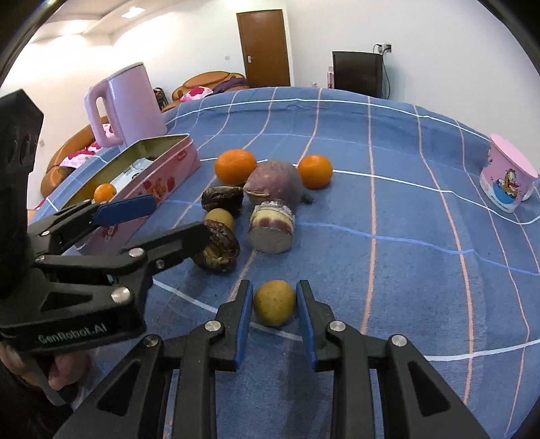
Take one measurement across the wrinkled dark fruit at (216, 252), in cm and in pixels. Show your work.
Physical size ~ 3.1 cm
Edges: (211, 270), (225, 225)
Size in the image = sqrt((225 - 211)**2 + (270 - 225)**2) = 47 px
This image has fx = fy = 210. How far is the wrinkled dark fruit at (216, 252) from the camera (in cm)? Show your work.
Depth = focal length * physical size / size in the image = 210 * 3.1 / 47 = 13.9 cm
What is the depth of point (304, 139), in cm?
28.4
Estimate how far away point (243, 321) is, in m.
0.082
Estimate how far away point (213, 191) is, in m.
0.167
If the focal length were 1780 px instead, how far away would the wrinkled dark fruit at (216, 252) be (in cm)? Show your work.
Depth = focal length * physical size / size in the image = 1780 * 3.1 / 47 = 117.4 cm
